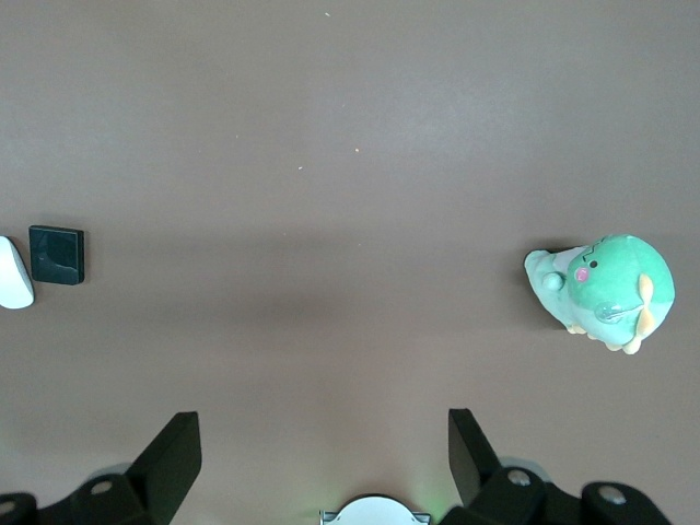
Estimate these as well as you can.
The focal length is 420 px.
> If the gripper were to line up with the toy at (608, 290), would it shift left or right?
Right
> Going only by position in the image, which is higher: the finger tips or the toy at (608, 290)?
The toy at (608, 290)
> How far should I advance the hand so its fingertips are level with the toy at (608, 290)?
282 millimeters
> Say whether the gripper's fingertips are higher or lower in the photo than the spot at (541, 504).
Higher
